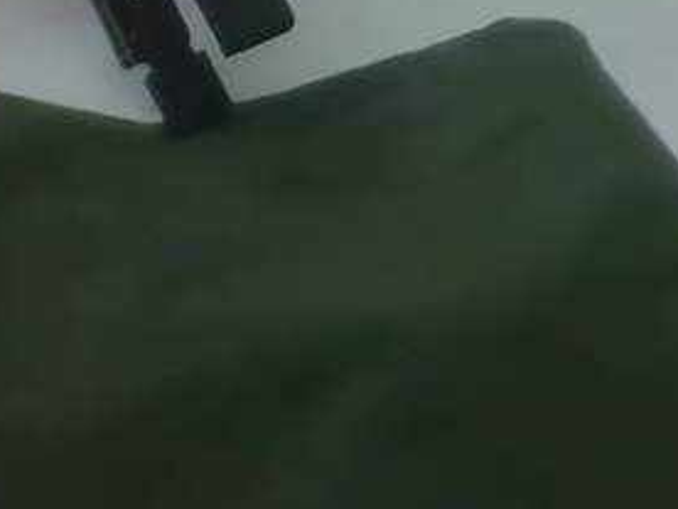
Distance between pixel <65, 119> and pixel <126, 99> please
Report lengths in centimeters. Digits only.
3.2
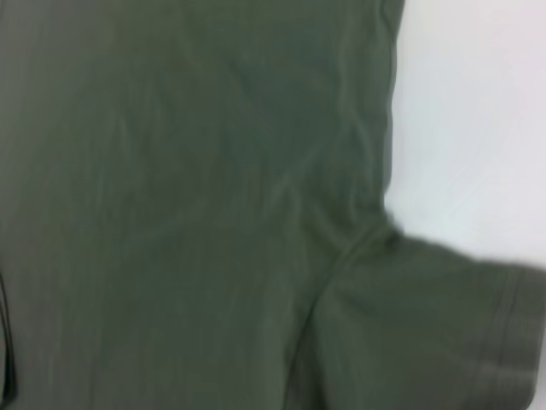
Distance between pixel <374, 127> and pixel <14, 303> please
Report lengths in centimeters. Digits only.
34.7
